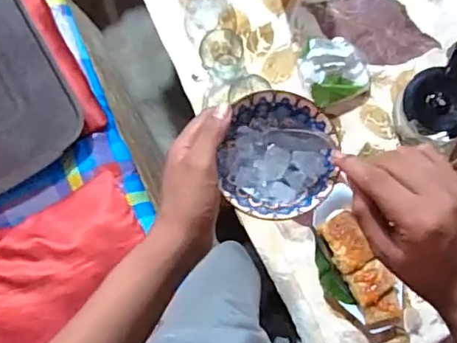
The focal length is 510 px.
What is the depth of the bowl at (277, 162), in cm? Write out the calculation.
Edge pixels: (277, 90), (277, 220)
True size ≈ 11.5 cm
Size in the image = 220 − 90 = 130 px
Distance = focal length × true size / size in the image = 510 × 11.5 / 130 = 45.1 cm
